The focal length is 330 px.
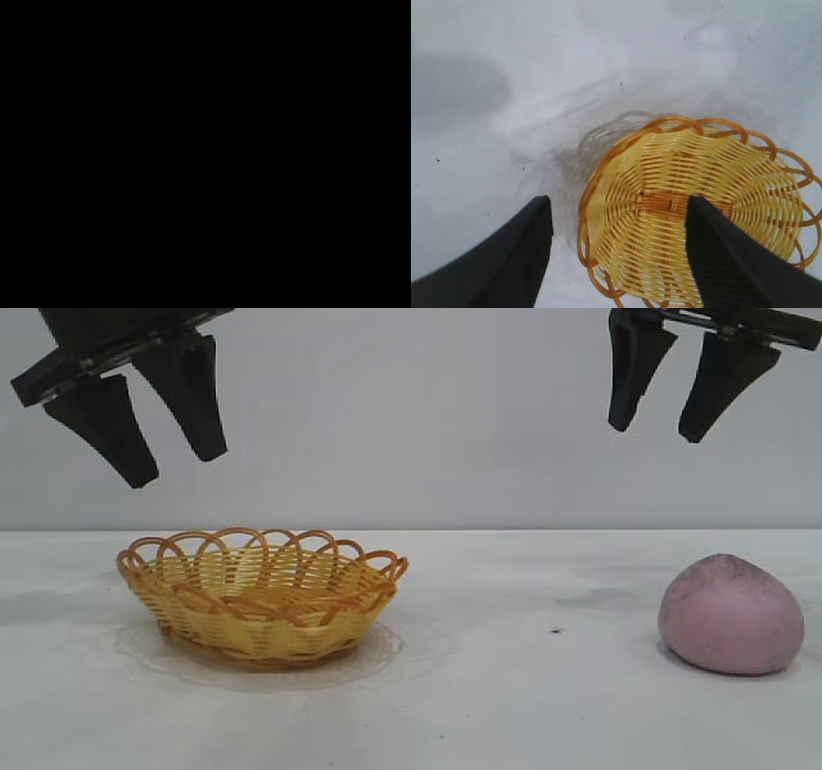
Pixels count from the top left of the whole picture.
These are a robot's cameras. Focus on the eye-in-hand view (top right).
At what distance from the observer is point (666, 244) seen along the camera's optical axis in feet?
0.673

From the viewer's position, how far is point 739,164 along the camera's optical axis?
20.9 centimetres

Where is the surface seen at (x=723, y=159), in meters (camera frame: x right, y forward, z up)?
(0.064, 0.205, -0.009)

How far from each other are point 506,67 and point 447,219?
96 millimetres

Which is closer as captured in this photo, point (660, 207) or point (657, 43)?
point (660, 207)

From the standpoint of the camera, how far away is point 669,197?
8.01 inches

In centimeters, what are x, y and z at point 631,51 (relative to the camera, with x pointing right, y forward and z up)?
(0.7, 22.5, 6.4)

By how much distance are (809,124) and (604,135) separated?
5.78 inches

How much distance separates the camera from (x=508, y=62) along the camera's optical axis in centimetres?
20.0

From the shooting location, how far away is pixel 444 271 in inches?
2.93

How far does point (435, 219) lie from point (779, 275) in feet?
0.616

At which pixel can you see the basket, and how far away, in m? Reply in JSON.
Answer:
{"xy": [661, 237], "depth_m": 0.205}

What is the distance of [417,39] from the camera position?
0.183 meters

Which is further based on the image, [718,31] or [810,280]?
[718,31]

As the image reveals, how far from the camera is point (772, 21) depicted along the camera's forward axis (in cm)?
23.3

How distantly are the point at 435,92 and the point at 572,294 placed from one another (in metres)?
0.154

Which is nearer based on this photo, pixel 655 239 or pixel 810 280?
pixel 810 280

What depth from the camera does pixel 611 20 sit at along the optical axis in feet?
0.718
